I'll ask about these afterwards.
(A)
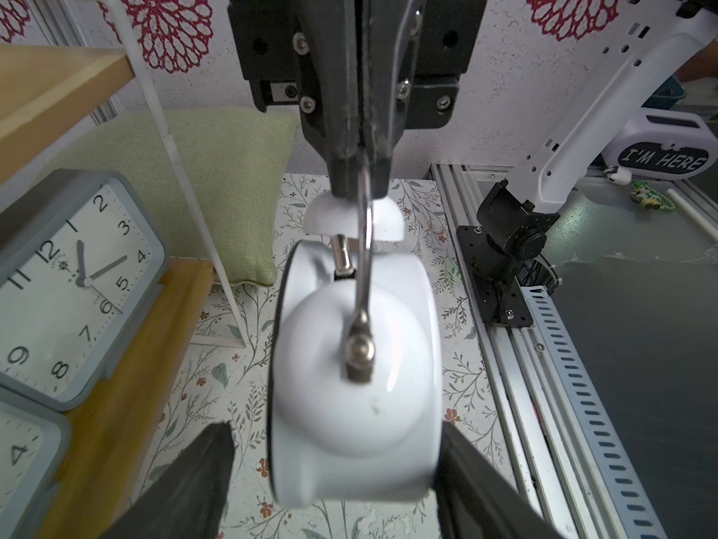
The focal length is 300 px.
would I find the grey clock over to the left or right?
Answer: left
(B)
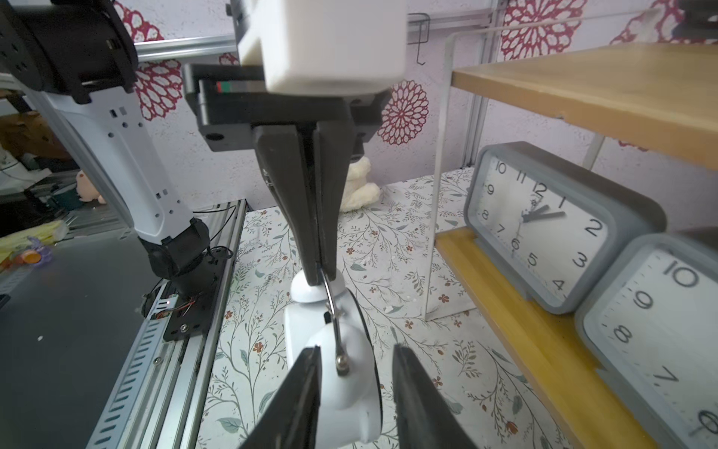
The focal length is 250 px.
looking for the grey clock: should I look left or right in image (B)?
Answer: right
